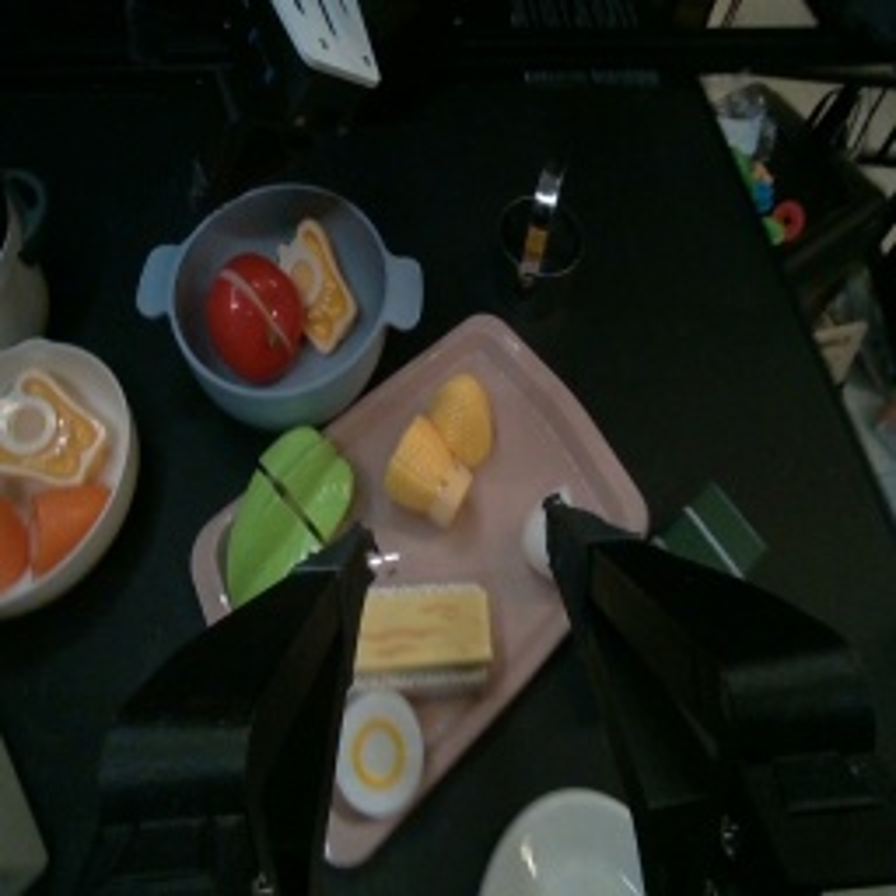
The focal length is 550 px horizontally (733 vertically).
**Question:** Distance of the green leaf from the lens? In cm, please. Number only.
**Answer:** 28.7

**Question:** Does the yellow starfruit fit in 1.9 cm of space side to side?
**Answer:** No

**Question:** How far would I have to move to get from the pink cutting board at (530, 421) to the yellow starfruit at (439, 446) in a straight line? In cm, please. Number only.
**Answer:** 7.4

